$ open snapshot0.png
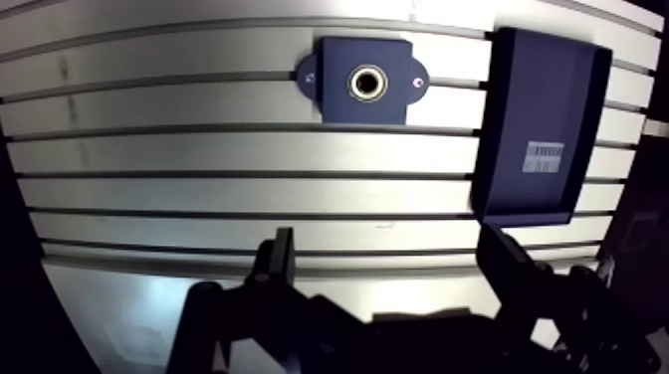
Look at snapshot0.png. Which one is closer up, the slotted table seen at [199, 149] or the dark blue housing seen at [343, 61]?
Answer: The dark blue housing.
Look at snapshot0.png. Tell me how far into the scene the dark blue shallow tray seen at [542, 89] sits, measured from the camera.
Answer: 0.330 m.
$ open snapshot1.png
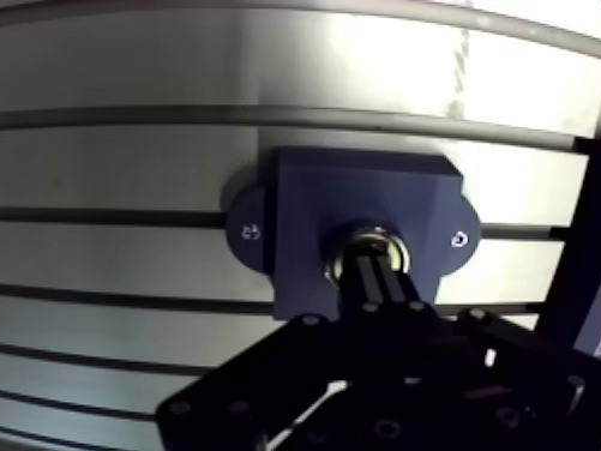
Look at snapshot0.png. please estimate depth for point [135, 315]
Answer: 0.468 m.
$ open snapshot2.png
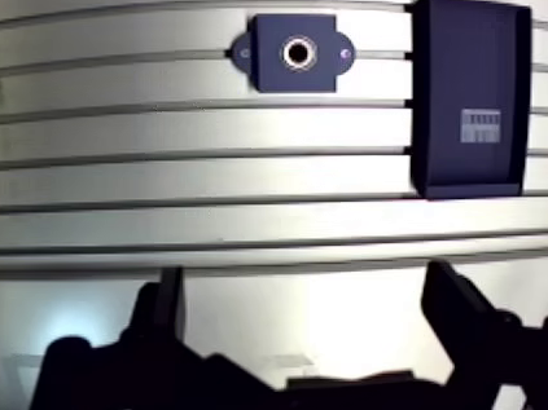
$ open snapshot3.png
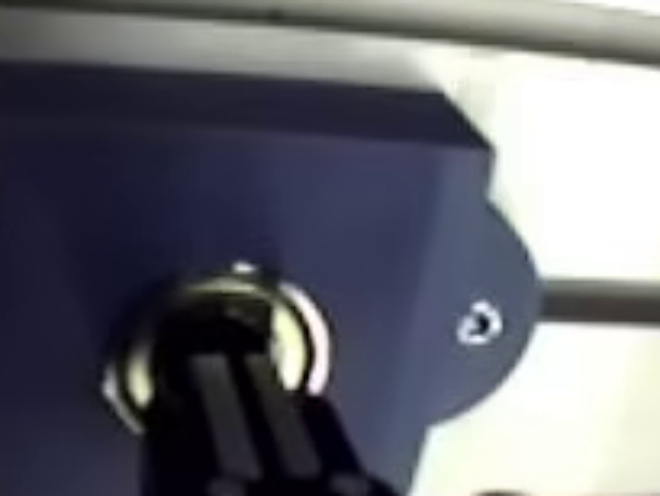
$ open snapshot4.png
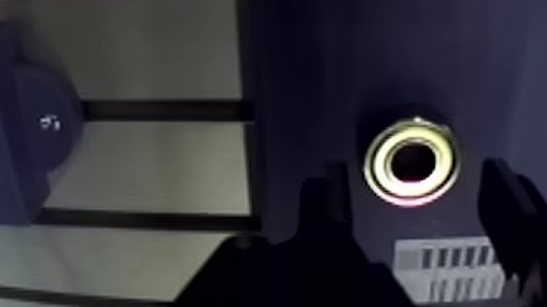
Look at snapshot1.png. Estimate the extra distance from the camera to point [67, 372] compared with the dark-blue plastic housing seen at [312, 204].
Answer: 0.076 m.
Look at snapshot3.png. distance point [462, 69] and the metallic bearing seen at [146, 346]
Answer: 0.069 m.
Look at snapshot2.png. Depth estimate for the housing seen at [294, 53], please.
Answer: 0.455 m.
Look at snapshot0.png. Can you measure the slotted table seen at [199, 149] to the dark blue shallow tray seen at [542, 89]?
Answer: 0.352 m.
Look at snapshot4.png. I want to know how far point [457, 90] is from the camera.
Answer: 0.188 m.
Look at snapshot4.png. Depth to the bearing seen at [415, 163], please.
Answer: 0.195 m.
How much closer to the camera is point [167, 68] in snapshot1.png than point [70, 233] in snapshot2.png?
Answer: 0.323 m.
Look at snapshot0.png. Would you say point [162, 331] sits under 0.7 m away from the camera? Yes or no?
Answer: Yes.
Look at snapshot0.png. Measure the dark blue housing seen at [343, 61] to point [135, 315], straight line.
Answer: 0.428 m.
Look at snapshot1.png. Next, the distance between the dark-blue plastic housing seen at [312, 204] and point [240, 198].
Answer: 0.035 m.
